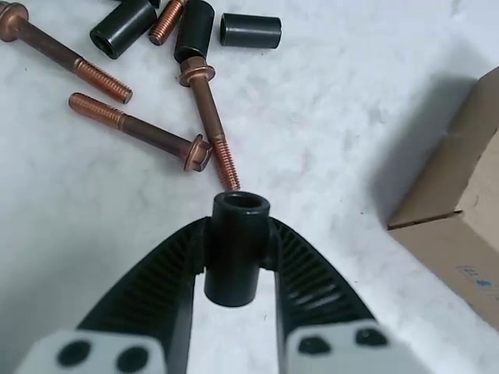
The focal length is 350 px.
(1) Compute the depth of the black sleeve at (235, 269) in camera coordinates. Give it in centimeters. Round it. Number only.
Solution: 12
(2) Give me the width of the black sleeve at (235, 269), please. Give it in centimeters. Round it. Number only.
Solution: 2
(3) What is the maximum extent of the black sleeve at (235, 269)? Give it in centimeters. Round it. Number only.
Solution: 4
